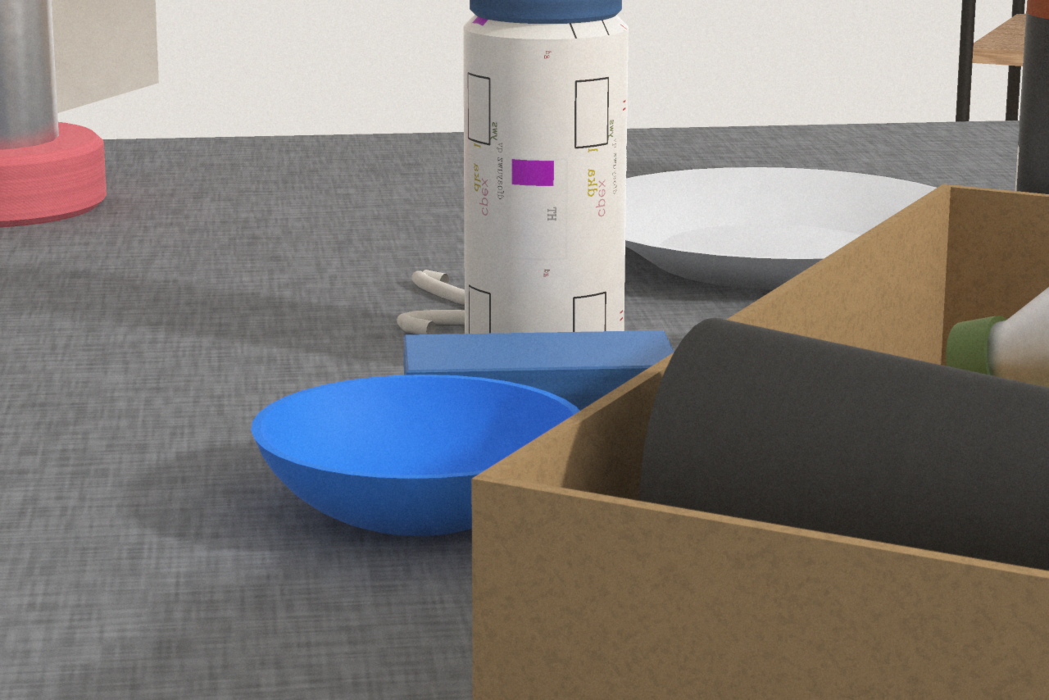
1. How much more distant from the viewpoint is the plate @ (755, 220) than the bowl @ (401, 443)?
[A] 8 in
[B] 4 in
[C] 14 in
C
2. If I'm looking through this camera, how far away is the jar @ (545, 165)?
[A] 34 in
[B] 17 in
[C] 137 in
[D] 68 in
A
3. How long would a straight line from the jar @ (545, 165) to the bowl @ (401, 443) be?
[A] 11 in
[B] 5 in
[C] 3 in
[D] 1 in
B
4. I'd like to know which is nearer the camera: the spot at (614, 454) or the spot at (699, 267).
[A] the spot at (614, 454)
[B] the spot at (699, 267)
A
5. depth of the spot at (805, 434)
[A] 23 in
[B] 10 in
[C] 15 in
A
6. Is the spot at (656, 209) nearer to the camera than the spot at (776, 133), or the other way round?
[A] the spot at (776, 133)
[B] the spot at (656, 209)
B
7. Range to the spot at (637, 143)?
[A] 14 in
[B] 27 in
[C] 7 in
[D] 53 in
D
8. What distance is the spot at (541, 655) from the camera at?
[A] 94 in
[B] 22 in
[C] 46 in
B
